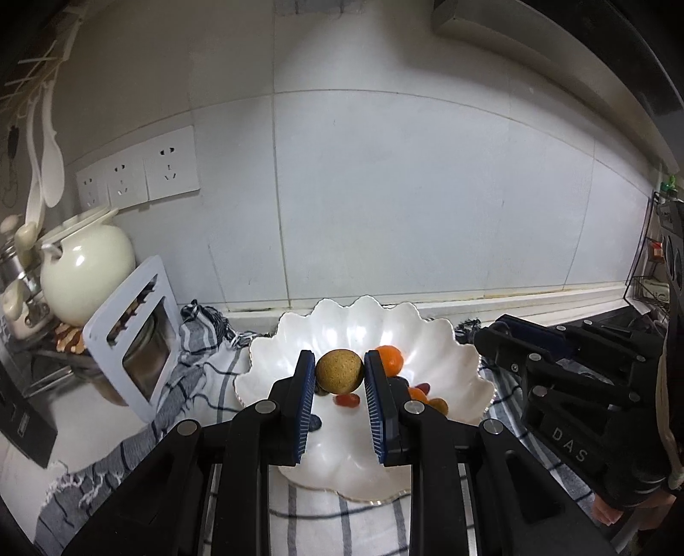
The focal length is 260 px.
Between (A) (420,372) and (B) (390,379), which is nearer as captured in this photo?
(B) (390,379)

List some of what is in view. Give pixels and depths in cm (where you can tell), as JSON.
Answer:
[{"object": "cream teapot", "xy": [86, 265]}, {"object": "checked cloth", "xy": [193, 385], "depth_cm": 30.0}, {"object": "white-framed jar rack", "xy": [133, 334], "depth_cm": 24.1}, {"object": "tan round fruit", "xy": [340, 371], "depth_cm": 11.3}, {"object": "white scalloped bowl", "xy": [432, 338], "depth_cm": 34.9}]

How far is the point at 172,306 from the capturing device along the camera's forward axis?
0.349 meters

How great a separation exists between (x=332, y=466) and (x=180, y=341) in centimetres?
28.7

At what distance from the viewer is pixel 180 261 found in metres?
0.353

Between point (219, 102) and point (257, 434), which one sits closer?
point (257, 434)

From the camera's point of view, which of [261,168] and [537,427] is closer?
[537,427]

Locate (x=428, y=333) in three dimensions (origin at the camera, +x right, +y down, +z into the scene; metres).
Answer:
(0.127, 0.061, 0.355)

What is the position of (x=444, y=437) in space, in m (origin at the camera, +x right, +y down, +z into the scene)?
(0.030, 0.042, 0.063)

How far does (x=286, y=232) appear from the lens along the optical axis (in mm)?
347

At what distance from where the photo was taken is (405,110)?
26.7 centimetres

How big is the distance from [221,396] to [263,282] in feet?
0.588

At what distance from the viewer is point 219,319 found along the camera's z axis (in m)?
0.382

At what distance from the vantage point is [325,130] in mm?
278

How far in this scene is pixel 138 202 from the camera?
0.289 metres

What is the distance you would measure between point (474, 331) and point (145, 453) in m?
0.495

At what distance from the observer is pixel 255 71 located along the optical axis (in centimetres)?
22.6

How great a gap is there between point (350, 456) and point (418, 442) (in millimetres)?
224
